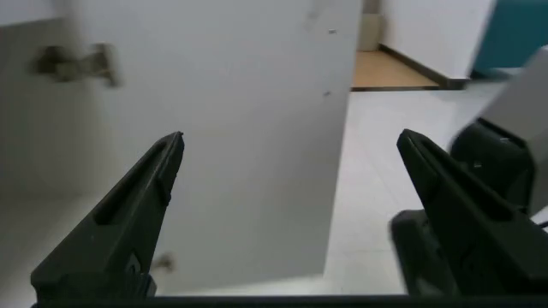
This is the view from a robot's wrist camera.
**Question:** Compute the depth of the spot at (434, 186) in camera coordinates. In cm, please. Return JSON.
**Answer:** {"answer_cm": 10.2}

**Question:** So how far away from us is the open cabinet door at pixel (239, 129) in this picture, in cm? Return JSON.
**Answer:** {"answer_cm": 48.2}

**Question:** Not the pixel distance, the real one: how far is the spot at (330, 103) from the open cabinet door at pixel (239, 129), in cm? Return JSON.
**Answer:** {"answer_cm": 16.8}

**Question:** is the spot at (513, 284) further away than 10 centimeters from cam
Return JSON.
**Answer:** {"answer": false}

